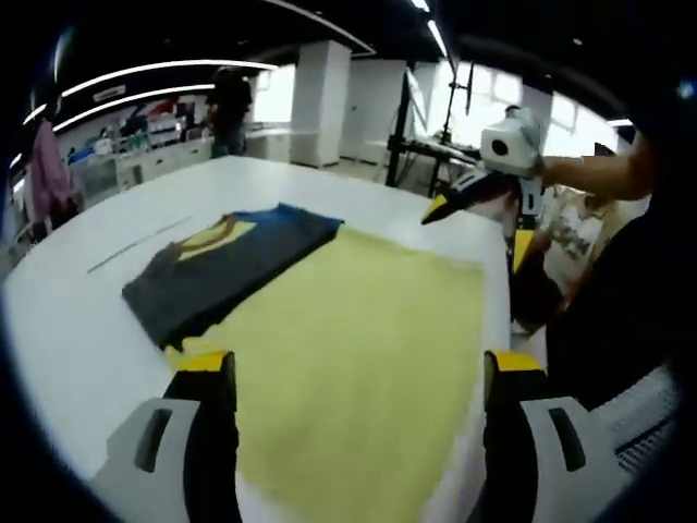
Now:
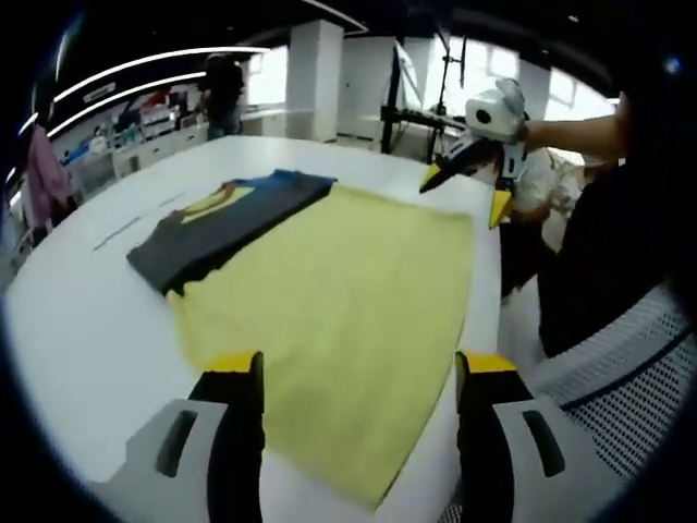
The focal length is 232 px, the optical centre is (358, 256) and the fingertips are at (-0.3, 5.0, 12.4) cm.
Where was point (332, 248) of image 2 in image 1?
[340, 307]
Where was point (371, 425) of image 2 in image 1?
[382, 485]
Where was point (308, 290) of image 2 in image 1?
[316, 356]
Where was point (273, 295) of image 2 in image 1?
[279, 361]
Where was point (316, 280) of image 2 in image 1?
[323, 345]
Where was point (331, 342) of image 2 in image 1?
[340, 409]
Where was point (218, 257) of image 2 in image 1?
[218, 310]
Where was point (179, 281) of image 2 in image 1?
[177, 336]
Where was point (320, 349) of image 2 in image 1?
[329, 414]
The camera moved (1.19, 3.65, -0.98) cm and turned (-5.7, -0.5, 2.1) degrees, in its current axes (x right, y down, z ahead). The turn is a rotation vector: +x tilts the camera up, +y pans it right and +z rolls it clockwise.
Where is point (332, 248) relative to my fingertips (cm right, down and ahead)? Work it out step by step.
In image 1: (340, 307)
Lens distortion: small
Without the rotation = (340, 307) rotated by (5.7, 0.5, -2.1) degrees = (344, 284)
Disparity in y = 284 - 248 = 36 px
Pixels from centre = 284 - 256 = 28 px
Depth = (focal length * move down - pixels from centre * move ahead) / disparity = (232 * 3.65 - 28 * (-0.98)) / 36 = (846.8 - (-27.44)) / 36 = 874.24 / 36 = 24.3 cm
Right of the camera = (x - centre x) * depth / focal length = (332 - 358) * 24.3 / 232 = -2.7 cm
Down from the camera = (y - centre y) * depth / focal length = (248 - 256) * 24.3 / 232 = -0.8 cm
From the fingertips = (right, down, depth) - fingertips = (-2.7, -0.8, 24.3) - (-0.3, 5.0, 12.4) = (-2.4, -5.8, 11.9) cm
Between the fingers? no
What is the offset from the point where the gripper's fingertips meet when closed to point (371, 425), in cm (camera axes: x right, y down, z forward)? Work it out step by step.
In image 1: (382, 485)
Lens distortion: too large to triangulate
Estimated depth ≈ 11.5 cm
Right of the camera ≈ 0.8 cm
Down from the camera ≈ 10.5 cm
From the fingertips = (right, down, depth) - fingertips = (0.8, 10.5, 11.5) - (-0.3, 5.0, 12.4) = (1.1, 5.5, -0.9) cm
Between the fingers? no
